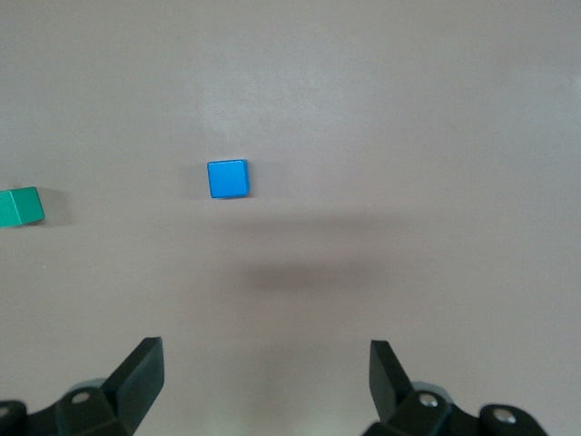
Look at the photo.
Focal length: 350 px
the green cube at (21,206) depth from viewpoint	49.5 cm
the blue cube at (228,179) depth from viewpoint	48.8 cm
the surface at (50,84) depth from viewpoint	50.0 cm
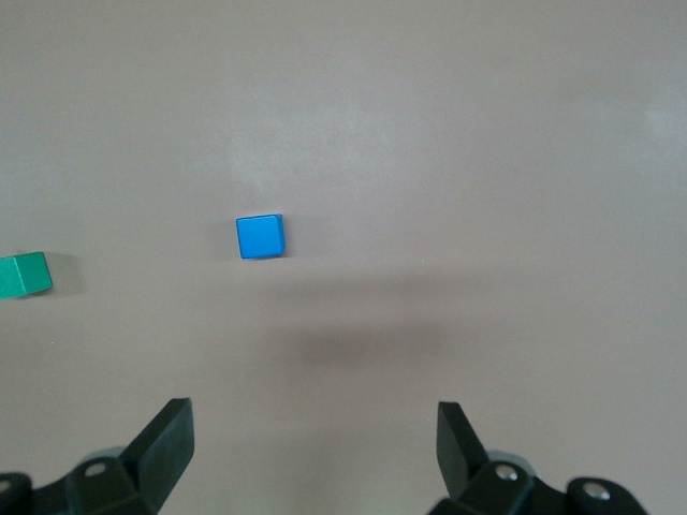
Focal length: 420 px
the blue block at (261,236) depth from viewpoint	50.9 cm
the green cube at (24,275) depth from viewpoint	51.2 cm
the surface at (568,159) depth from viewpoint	54.3 cm
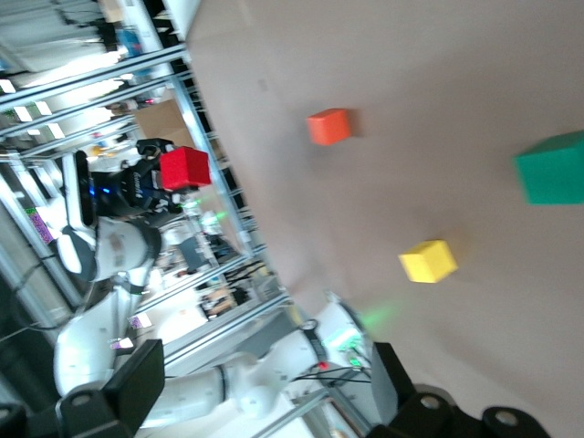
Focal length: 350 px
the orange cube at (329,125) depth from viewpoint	60.8 cm
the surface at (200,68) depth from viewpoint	131.6 cm
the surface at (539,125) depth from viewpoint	33.5 cm
